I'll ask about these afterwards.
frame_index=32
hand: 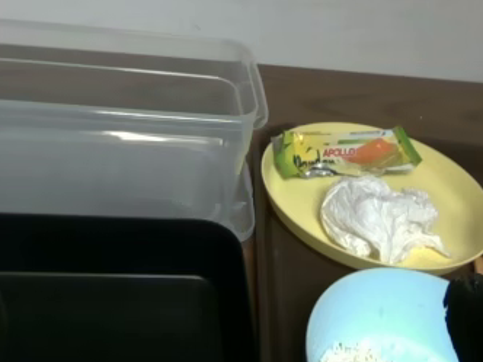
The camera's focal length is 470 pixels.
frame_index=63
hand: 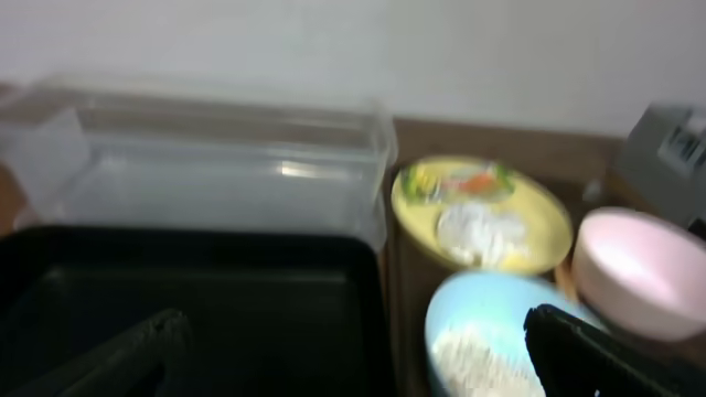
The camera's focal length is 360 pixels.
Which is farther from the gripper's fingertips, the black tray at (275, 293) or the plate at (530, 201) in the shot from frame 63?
The plate.
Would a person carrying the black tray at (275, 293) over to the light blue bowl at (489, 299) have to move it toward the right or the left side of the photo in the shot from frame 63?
Right.
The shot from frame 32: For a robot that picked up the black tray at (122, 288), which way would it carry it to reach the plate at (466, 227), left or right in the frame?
Right.
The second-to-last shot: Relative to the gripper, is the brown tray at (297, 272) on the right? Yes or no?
Yes.
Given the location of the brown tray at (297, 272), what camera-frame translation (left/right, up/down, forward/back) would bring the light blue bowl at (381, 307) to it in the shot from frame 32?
0.045 m left, 0.011 m up, 0.037 m forward.
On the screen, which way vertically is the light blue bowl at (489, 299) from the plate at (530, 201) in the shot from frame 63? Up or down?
Down.
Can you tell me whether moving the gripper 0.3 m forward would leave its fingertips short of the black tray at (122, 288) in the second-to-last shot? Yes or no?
No.
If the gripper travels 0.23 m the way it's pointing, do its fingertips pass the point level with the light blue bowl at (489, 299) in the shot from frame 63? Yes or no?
Yes.
